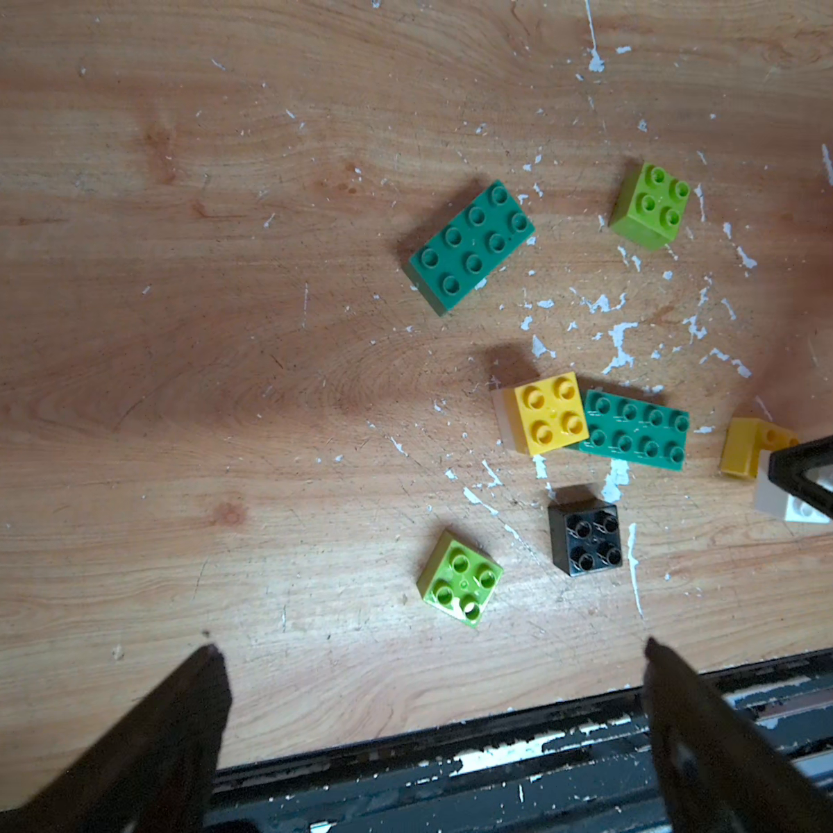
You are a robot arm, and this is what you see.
Looking at the photo, should the gripper move up or down to decrease its distance from the long green brick seen at <483, 235>?
Answer:
up
Is the yellow brick seen at <751, 435> down or up from the long green brick seen at <483, 235>, going by the image?
Answer:
down
Seen in this image, does the gripper lie left or right of the long green brick seen at <483, 235>?
Answer:
left
Versus the yellow brick seen at <751, 435>, is the long green brick seen at <483, 235> further right or further left in the image?
Answer:
left
